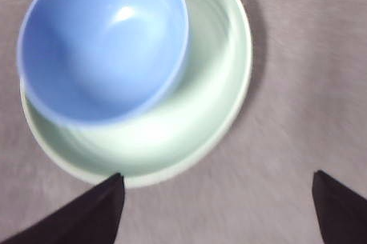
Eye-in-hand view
How far the fingers are from the blue bowl @ column 103, row 35?
24.9 centimetres
